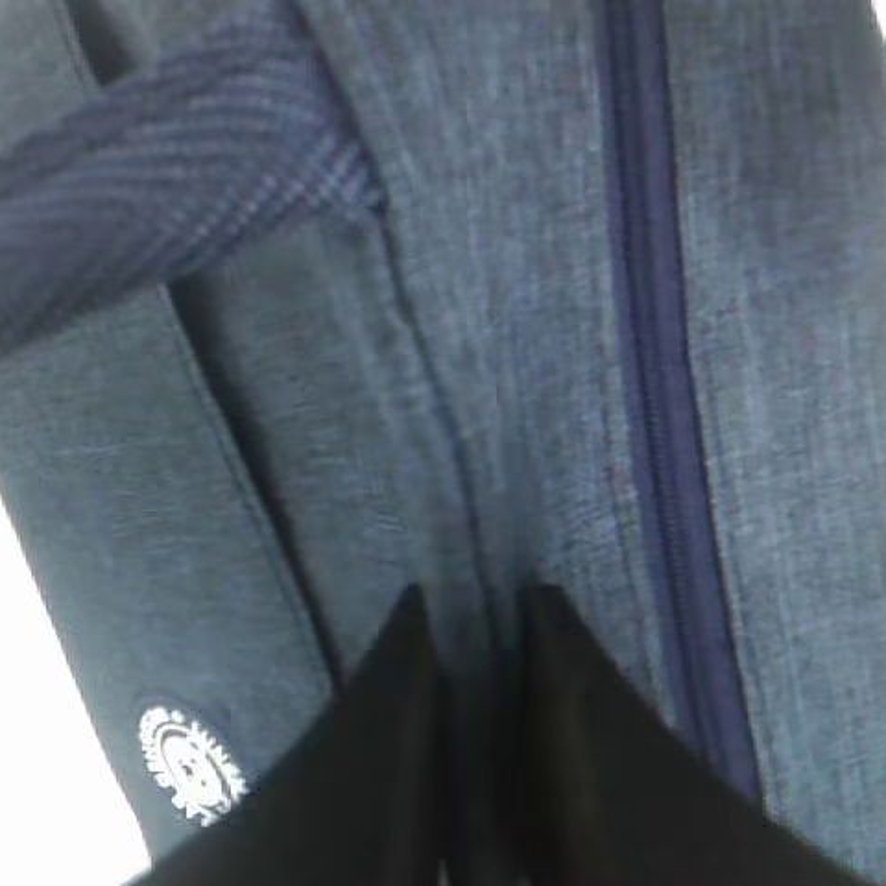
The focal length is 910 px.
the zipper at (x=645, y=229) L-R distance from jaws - 0.8 in to the right
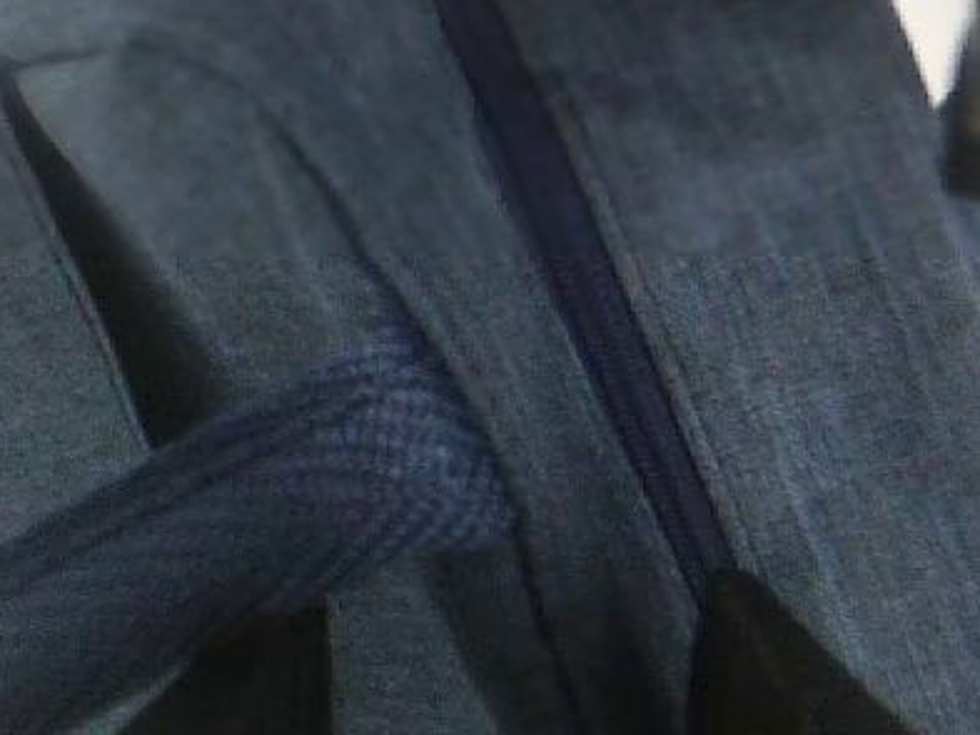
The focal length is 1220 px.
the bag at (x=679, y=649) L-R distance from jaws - 0.6 in to the right
